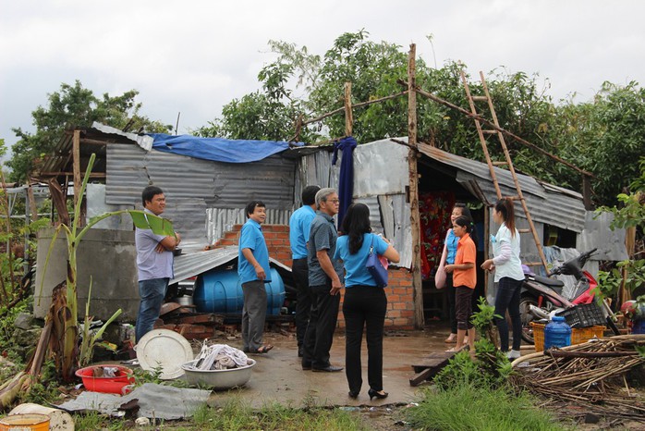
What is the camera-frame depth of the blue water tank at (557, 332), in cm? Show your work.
Edge pixels: (557, 315), (557, 348)
Real size across the view ≈ 34.8 cm
Apparent size = 348 − 315 = 33 px
Focal length ≈ 670 px
Depth = focal length × real size ÷ apparent size = 670 × 34.8 ÷ 33 = 706.5 cm
